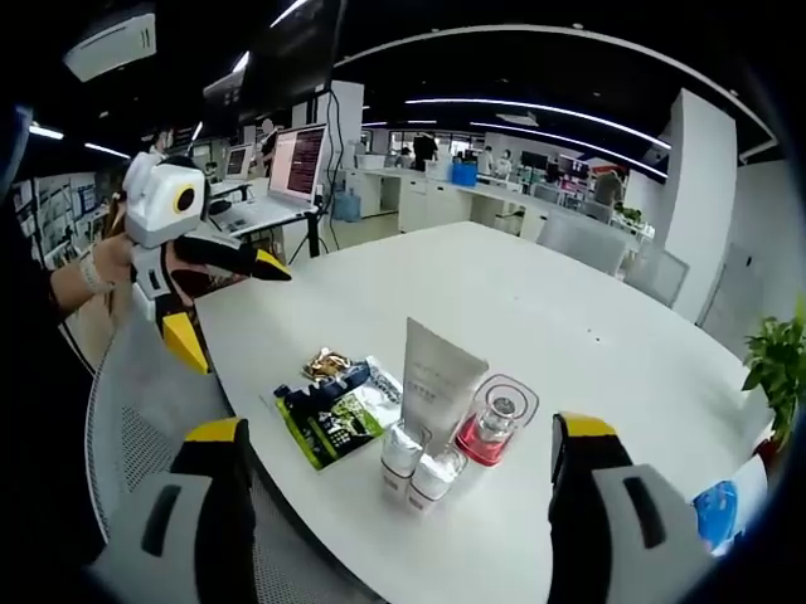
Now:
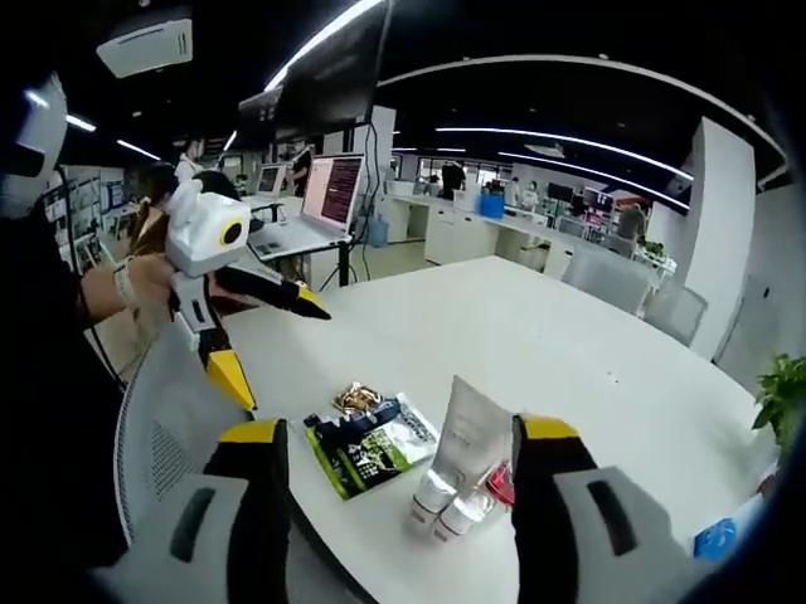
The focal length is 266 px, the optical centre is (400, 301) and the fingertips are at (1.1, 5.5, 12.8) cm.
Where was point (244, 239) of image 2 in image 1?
[200, 207]
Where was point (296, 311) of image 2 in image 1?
[257, 276]
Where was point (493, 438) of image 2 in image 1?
[459, 387]
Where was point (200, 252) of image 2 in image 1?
[155, 221]
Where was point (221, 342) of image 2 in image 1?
[175, 306]
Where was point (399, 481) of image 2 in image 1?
[372, 446]
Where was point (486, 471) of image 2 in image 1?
[455, 426]
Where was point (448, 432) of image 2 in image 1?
[410, 384]
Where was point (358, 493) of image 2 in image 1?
[331, 462]
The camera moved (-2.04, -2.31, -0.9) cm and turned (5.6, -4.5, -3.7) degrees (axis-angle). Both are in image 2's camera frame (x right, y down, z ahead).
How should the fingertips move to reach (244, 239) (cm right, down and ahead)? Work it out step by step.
Match in image 1: (200, 207)
Lens distortion: too large to triangulate
Depth by eye ≈ 22.5 cm
Right of the camera ≈ -15.3 cm
Down from the camera ≈ -6.1 cm
Offset = (right, down, depth) − fingertips = (-15.3, -6.1, 22.5) − (1.1, 5.5, 12.8) = (-16.4, -11.6, 9.7) cm
Would the fingertips close on that exact spot? no
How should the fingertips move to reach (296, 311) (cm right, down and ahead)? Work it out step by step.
Match in image 1: (257, 276)
Lens distortion: too large to triangulate
Depth by eye ≈ 28.6 cm
Right of the camera ≈ -11.8 cm
Down from the camera ≈ 1.1 cm
Offset = (right, down, depth) − fingertips = (-11.8, 1.1, 28.6) − (1.1, 5.5, 12.8) = (-12.9, -4.4, 15.8) cm
Would the fingertips close on that exact spot? no
